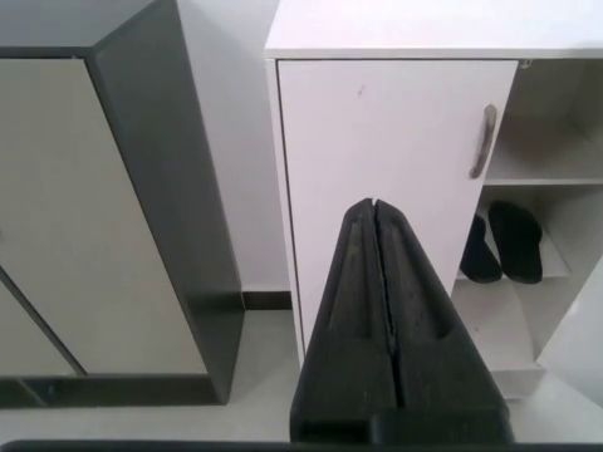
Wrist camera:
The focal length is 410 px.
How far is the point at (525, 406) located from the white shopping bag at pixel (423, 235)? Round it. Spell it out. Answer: no white shopping bag in this image
